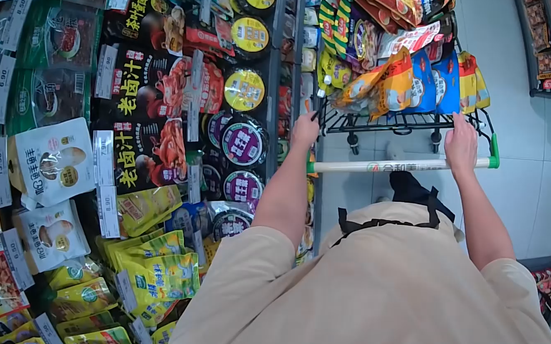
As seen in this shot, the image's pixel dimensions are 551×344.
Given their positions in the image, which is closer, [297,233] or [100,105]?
[297,233]

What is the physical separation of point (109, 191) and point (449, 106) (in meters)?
0.797

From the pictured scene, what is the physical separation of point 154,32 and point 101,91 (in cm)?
23.6

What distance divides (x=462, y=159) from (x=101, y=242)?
90.6 centimetres

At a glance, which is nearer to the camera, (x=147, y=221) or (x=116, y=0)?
(x=116, y=0)

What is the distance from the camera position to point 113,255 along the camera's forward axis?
1.632 feet

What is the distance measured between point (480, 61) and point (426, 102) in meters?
1.160

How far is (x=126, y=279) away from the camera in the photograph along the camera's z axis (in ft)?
1.473

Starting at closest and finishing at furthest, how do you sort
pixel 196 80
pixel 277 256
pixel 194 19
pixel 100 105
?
pixel 277 256 < pixel 100 105 < pixel 196 80 < pixel 194 19

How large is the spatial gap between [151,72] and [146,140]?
16.0 centimetres

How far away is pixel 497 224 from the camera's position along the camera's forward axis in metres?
0.311

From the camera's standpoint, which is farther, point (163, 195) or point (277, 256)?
point (163, 195)

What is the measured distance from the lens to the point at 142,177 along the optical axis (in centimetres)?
53.7

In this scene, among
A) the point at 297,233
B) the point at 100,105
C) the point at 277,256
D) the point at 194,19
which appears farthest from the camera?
the point at 194,19

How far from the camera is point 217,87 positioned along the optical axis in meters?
0.882

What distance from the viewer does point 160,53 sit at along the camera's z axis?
1.746 ft

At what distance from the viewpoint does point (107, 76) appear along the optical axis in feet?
1.251

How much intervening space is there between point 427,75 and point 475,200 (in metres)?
0.359

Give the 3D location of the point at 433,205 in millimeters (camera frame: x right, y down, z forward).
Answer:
(405, 94, 568)

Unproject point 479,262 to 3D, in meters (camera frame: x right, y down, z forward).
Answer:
(0.323, 0.160, 0.298)

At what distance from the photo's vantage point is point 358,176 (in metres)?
1.503

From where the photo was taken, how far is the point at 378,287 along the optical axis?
0.882ft

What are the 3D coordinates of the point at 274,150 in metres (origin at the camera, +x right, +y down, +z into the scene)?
(-0.006, -0.085, 1.018)
